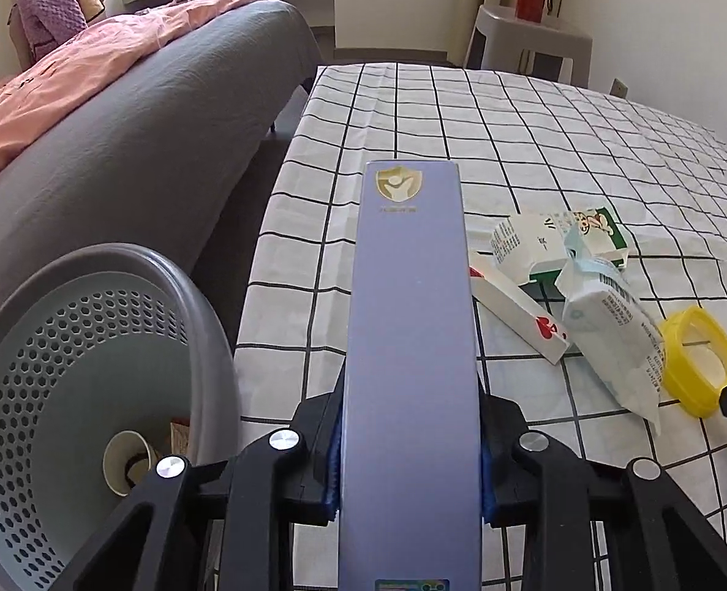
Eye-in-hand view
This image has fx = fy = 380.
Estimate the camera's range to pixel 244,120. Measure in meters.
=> 0.675 m
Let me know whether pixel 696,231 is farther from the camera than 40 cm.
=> No
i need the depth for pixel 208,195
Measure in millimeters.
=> 588 mm
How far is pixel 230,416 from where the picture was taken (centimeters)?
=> 16.3 cm
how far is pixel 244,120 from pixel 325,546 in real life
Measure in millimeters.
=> 741 mm
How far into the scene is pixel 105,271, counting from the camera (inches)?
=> 9.2 in
